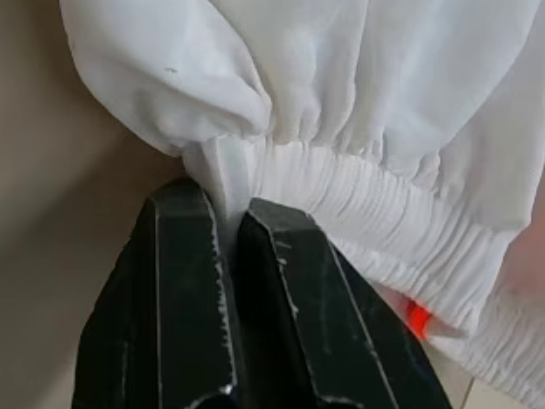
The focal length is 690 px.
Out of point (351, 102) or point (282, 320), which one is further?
point (351, 102)

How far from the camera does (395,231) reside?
0.129m

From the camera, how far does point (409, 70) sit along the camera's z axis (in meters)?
0.116

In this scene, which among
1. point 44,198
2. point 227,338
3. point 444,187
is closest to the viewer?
point 227,338

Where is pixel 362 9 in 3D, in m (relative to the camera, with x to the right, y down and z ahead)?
(0.013, -0.028, 0.100)

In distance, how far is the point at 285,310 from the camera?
0.069 metres

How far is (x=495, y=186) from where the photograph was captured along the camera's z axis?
140 millimetres

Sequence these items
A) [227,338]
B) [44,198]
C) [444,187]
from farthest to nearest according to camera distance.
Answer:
[444,187]
[44,198]
[227,338]

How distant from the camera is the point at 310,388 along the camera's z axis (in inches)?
2.46

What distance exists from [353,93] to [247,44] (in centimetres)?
2.2

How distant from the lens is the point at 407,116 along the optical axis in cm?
12.0

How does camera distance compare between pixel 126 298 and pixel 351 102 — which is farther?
pixel 351 102

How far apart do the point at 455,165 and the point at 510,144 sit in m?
0.013

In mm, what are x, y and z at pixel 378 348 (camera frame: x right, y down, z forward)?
(10, 13, 67)

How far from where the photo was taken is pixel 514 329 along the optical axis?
0.178 meters

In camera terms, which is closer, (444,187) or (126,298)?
(126,298)

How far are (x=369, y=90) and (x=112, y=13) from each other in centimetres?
4.7

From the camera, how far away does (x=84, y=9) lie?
0.244 feet

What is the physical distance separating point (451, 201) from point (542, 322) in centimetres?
5.9

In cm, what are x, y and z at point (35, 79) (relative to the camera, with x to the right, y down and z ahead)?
(-2.9, -1.6, 8.3)

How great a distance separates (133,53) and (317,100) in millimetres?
33

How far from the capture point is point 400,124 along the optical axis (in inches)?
4.71
